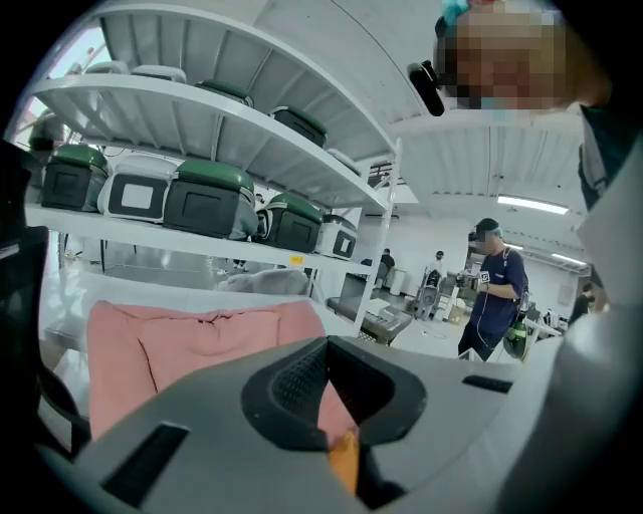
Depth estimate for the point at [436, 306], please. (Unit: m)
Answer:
3.32
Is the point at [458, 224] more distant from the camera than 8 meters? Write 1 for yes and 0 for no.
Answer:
0
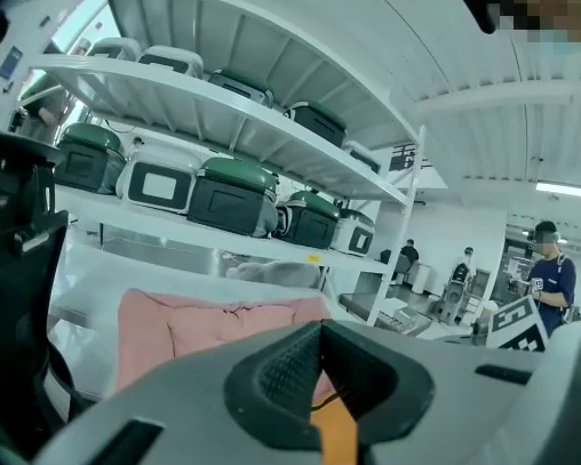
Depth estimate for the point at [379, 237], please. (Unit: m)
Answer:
4.68
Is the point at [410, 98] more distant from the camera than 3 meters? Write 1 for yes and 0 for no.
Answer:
0
